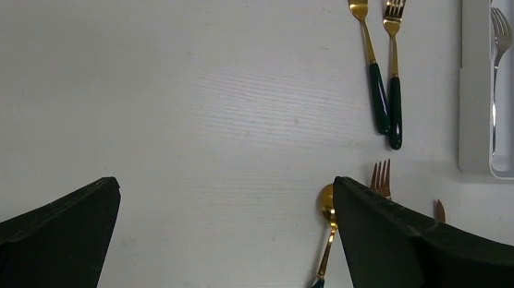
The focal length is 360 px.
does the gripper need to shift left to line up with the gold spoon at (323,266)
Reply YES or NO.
NO
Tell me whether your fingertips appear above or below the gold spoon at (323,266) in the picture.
Above
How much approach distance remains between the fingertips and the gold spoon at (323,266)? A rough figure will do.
Approximately 59 mm
